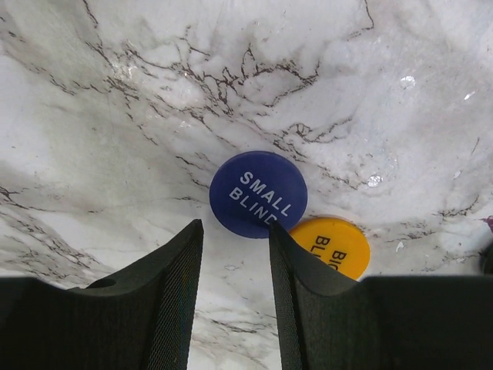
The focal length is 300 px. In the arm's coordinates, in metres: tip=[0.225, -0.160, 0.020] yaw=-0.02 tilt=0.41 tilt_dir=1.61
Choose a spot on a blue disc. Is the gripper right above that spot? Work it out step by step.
Blue disc: at (257, 188)
Spot straight below the gripper: (235, 225)
Error right in the image ~ 0.011 m
Error up in the image ~ 0.020 m
Image right, in the arm's axes = (cos(yaw), sin(yaw)) = (cos(-0.02), sin(-0.02)) = (1.000, -0.020)
Image up, in the arm's axes = (-sin(yaw), cos(yaw)) = (0.020, 1.000)
Move = error right * image right + error up * image up = 0.011 * (1.000, -0.020) + 0.020 * (0.020, 1.000) = (0.011, 0.020) m
New position = tip + move = (0.225, -0.160) + (0.011, 0.020) = (0.236, -0.140) m
Distance to move = sqrt(0.011**2 + 0.020**2) = 0.023 m
Lined up (within 0.02 m)? 0.023 >= 0.02, so no
